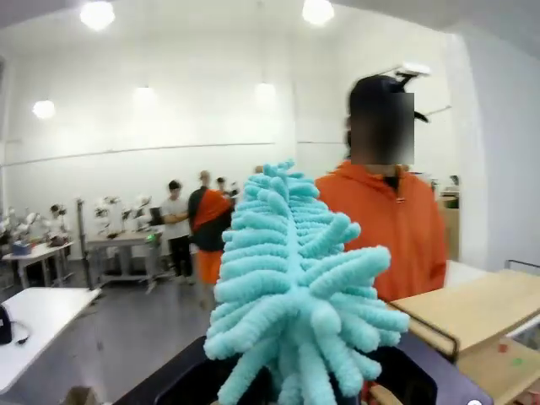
Input: Camera-wise, point (218,232) or point (103,37), which is closer?
Output: point (218,232)
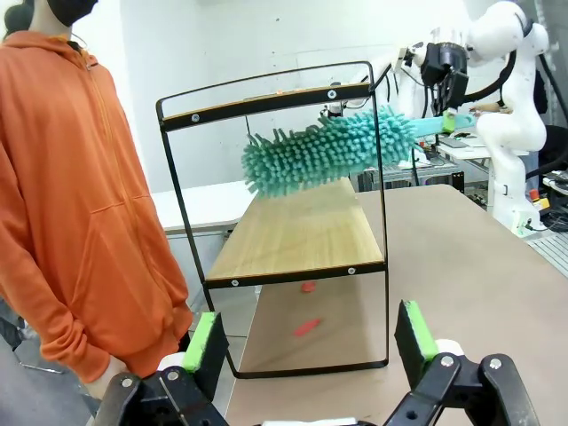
Input: Camera-wise, the duster seen at (328,150) or point (226,107), which is closer?
Output: point (226,107)
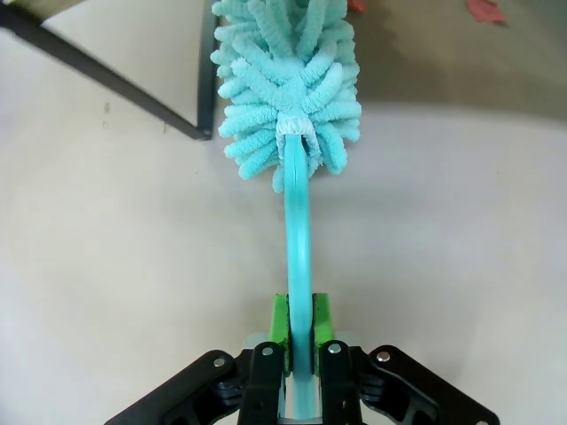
Input: Camera-wise, point (543,243) or point (50,266), which is closer?
Output: point (543,243)
